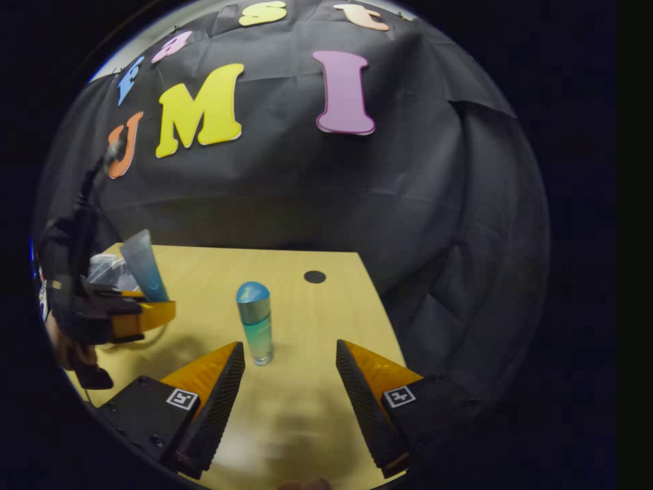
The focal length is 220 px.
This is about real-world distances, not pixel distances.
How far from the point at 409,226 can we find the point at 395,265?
16.5cm

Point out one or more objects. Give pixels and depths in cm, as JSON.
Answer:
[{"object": "teal bottle", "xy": [256, 323], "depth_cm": 21.8}]

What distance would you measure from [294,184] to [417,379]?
567mm

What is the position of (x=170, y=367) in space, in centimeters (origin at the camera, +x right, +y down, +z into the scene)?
(-23.6, 22.5, 21.5)

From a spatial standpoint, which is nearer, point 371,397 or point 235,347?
point 371,397

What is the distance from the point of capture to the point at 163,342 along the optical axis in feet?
0.850

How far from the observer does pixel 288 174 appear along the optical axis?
0.547 metres

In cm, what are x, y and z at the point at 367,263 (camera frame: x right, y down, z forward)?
(14.1, 6.9, 71.6)

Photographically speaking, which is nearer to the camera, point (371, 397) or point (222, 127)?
point (371, 397)

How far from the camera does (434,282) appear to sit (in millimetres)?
827

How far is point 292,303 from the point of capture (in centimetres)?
42.3

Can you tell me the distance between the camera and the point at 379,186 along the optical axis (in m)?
0.598

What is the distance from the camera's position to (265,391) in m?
0.222

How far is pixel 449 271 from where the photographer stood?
76.2 centimetres

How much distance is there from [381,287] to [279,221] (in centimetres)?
46.6

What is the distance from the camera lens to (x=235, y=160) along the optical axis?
0.517 meters

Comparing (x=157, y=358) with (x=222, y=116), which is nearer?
(x=157, y=358)

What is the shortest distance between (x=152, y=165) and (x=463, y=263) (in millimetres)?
1209
